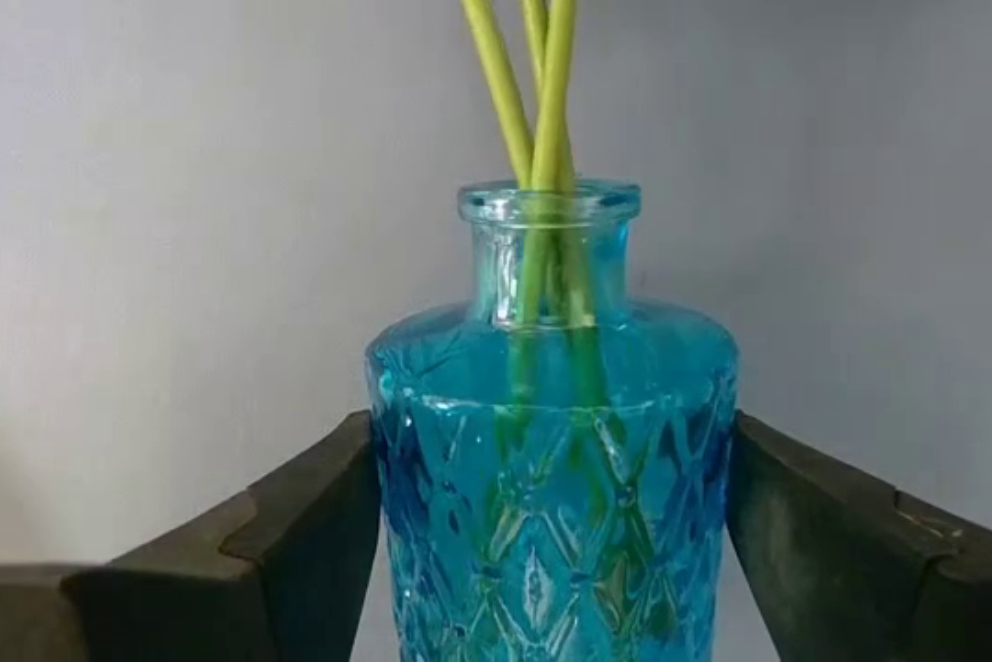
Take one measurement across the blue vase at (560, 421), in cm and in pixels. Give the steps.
Real size ≈ 5.6 cm
Edge pixels: (373, 421), (732, 421)
Size in pixels = 732 − 373 = 359 px
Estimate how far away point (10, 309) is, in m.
0.165
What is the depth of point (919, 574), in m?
0.059
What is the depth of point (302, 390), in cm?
15.5
